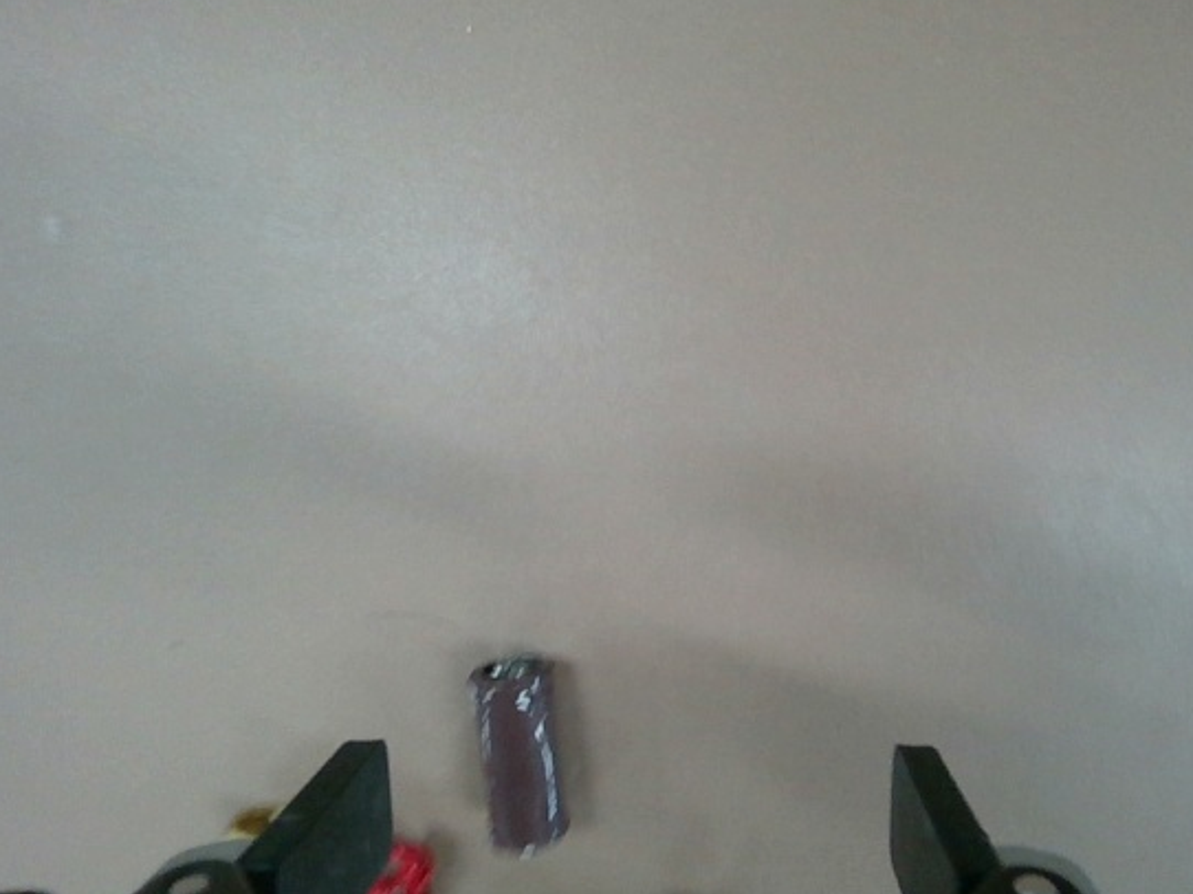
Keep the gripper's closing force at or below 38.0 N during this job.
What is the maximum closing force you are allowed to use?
The maximum closing force allowed is 38.0 N.

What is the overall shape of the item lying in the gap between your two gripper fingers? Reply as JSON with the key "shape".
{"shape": "cylindrical"}

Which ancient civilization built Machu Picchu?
The Inca

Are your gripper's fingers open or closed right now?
Open

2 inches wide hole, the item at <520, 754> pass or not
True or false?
True

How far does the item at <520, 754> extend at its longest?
2.6 inches

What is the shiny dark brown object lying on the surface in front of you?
It looks like a small item in a shiny clear wrapper, possibly a wrapped candy.

